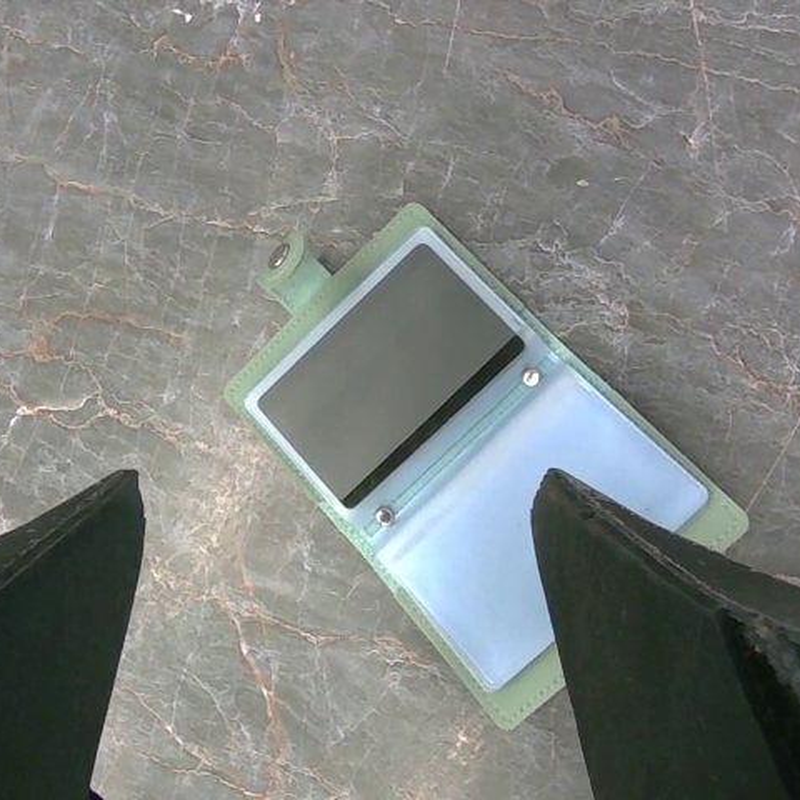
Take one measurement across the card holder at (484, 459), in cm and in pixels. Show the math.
Actual size ≈ 10.3 cm
Edges: (343, 531), (564, 344)
Apparent size = √((564 - 343)² + (531 - 344)²) = 289 px
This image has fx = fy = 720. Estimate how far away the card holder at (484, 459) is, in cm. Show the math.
Distance = focal length · actual size / apparent size = 720 · 10.3 / 289 = 25.7 cm
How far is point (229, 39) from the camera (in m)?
0.293
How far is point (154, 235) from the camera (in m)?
0.296
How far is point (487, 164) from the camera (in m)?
0.264
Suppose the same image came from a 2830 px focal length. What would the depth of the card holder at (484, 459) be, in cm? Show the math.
Distance = focal length · actual size / apparent size = 2830 · 10.3 / 289 = 100.9 cm
